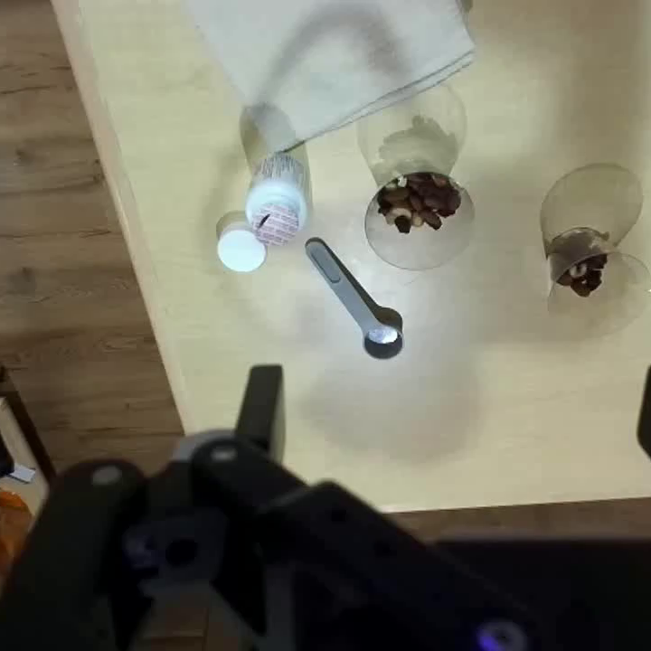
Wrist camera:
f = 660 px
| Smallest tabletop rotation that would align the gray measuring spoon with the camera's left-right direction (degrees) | 61 |
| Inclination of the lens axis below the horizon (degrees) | 54 |
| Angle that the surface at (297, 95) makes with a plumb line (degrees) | 86 |
